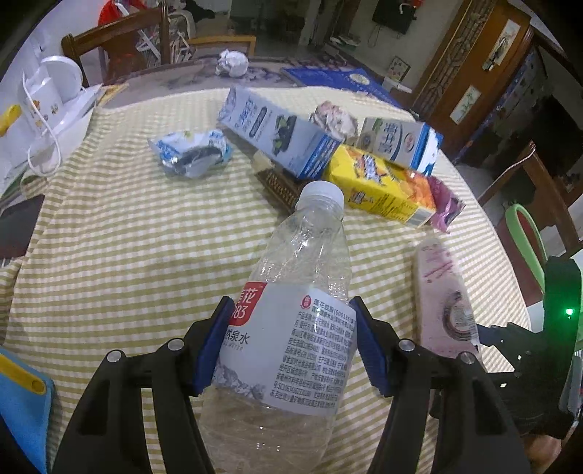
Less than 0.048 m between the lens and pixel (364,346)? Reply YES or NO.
NO

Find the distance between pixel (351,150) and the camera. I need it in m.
roughly 0.219 m

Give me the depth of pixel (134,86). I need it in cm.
roughly 29.2 cm

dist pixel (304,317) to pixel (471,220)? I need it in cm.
roughly 36.6 cm

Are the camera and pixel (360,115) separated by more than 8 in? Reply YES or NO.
YES

